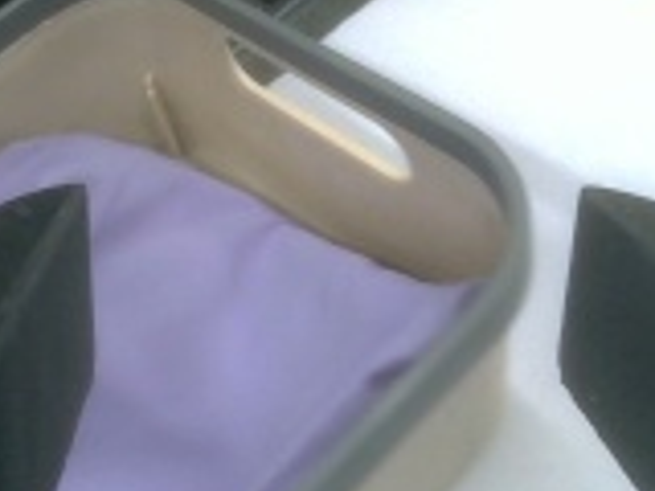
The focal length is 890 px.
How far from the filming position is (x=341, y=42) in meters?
0.37

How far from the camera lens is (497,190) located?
0.21 metres

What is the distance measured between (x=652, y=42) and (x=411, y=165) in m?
0.15

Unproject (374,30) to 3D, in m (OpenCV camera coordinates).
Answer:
(0.019, -0.090, 0.372)

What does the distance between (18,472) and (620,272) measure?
0.191ft

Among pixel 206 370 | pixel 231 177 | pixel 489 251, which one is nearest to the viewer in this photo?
pixel 489 251

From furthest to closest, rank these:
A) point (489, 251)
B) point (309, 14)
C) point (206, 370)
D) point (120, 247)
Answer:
point (309, 14), point (120, 247), point (206, 370), point (489, 251)

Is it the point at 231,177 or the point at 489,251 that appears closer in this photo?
the point at 489,251

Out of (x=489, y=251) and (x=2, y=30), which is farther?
(x=2, y=30)

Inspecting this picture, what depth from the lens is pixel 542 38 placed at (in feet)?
1.15

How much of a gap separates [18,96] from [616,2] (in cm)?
23.2

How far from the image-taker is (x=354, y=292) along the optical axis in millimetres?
263

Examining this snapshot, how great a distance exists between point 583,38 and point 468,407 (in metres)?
0.18

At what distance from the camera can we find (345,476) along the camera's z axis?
0.18m

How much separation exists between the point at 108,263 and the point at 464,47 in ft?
0.54

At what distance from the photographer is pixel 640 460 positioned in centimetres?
8.8

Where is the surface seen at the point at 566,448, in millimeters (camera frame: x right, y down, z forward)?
(66, 56, 261)

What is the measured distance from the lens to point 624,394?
9.0 cm

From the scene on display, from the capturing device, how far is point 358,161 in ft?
0.88

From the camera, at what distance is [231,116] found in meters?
0.31

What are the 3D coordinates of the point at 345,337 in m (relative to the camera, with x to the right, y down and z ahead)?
(0.004, 0.026, 0.255)

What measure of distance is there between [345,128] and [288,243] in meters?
0.07

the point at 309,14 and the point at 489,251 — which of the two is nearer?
the point at 489,251
